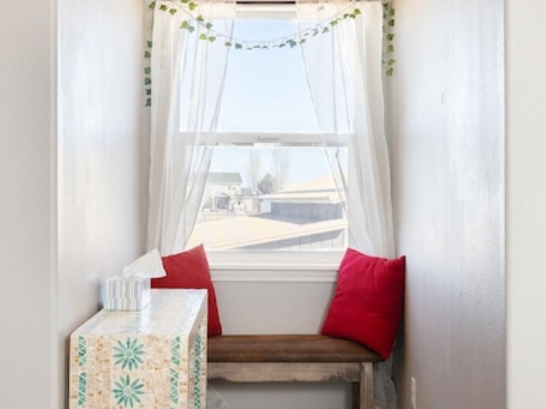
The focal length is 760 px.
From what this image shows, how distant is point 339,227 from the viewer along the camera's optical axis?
13.0 ft

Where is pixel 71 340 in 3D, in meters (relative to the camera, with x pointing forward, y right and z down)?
(2.17, -0.58, 0.39)

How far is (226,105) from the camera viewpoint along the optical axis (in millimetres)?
3927

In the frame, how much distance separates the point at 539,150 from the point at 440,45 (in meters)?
0.94

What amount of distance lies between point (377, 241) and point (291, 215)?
18.7 inches

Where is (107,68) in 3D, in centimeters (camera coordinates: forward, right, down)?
(286, -63, -52)

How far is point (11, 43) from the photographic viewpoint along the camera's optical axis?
6.74 ft

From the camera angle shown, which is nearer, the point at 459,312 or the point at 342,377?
the point at 459,312

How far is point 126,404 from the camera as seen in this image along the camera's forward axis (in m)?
2.18

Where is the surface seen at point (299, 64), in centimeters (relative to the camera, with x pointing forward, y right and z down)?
(391, 14, -73)

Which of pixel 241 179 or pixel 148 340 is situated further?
pixel 241 179

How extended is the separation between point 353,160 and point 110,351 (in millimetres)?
1977

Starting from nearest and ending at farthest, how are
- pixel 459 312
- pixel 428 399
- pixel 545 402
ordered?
pixel 545 402 < pixel 459 312 < pixel 428 399

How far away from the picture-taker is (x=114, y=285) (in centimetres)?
260

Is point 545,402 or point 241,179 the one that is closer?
point 545,402

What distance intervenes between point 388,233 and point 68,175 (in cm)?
197

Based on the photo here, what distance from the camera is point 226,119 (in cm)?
393

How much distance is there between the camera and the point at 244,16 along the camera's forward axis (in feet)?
12.8

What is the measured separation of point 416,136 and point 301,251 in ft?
3.22

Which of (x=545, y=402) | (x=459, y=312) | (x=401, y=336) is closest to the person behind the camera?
(x=545, y=402)

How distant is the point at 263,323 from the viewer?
12.7 ft

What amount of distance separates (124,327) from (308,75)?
1947mm

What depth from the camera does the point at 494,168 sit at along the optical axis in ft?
6.97
